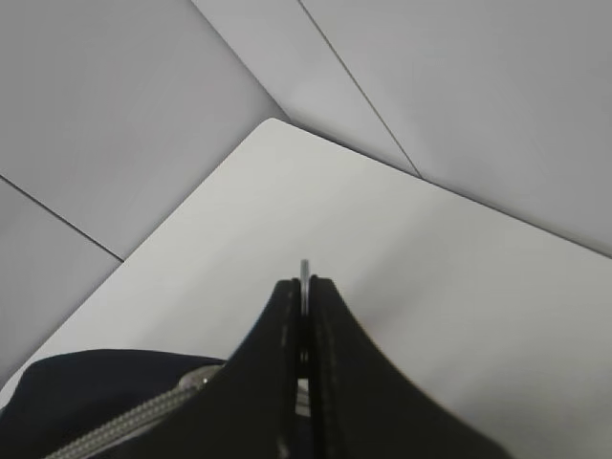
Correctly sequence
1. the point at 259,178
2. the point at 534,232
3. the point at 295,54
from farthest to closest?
the point at 259,178 > the point at 295,54 > the point at 534,232

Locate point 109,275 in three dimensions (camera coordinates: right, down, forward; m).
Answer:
(-0.330, 0.107, 0.784)

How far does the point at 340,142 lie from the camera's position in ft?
1.995

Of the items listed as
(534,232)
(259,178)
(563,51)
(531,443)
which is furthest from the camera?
(259,178)

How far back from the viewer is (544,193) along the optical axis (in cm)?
28.5

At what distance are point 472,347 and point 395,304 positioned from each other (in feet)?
0.255

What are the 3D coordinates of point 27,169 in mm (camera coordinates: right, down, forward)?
(-403, -60, 680)

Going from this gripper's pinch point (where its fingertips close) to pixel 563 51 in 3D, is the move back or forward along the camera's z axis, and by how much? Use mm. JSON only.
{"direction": "forward", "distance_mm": 62}

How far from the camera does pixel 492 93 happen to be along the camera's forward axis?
242 millimetres

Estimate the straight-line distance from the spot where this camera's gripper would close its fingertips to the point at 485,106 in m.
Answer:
0.188

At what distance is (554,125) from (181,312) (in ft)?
1.558

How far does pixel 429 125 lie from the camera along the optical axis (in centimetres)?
33.5

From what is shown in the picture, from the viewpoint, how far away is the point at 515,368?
0.280 metres

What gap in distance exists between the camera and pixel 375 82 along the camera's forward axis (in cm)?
34.8

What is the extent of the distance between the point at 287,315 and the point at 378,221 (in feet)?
1.184

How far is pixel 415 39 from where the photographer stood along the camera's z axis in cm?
25.8

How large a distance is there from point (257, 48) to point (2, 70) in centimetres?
34.9

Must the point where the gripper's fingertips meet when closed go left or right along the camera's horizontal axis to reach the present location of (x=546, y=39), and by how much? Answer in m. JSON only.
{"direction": "right", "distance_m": 0.094}

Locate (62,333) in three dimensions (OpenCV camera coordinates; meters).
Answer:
(-0.397, 0.197, 0.765)

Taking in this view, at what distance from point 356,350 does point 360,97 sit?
0.341 meters

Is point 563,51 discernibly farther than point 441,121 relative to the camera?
No

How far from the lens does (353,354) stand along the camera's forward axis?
8.2 centimetres

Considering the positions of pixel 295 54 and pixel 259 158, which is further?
pixel 259 158

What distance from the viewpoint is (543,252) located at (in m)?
0.316

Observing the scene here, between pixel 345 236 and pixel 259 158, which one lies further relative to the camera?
pixel 259 158

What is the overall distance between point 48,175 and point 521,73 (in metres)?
0.677

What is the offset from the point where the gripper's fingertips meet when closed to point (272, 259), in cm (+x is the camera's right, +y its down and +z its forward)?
(-3.9, 2.8, 40.3)
